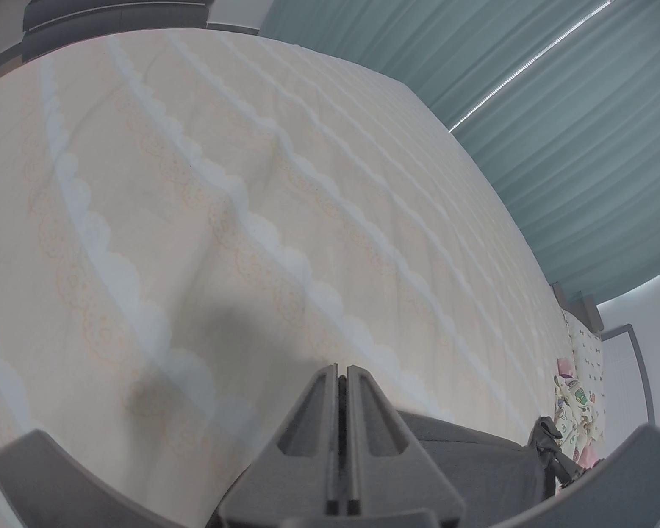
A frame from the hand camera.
**ok so point x=371, y=110 and point x=342, y=314, which one is further away from the camera in this shot
(a) point x=342, y=314
(b) point x=371, y=110**
b

**Is the distance from the camera to point x=298, y=362 smaller than the distance from the camera to point x=522, y=276?
(a) Yes
(b) No**
a

**Which is the far one, point x=498, y=416 or point x=215, y=170?
(a) point x=215, y=170
(b) point x=498, y=416**
b

**how far between point x=342, y=314 and point x=282, y=340
(a) 42 millimetres
(b) 63 millimetres**
a

**Tell me the distance from the viewpoint to point x=282, y=340.
(a) 62 millimetres
(b) 36 millimetres
(c) 108 millimetres**
c

**How far is it from point x=298, y=362 over to point x=522, y=276?
(a) 136 millimetres
(b) 650 millimetres
(c) 298 millimetres
(d) 1418 millimetres**
b

**What is the Euclidean distance between point x=498, y=416 and point x=371, y=110?
(a) 1034 millimetres
(b) 230 millimetres
(c) 487 millimetres**
c

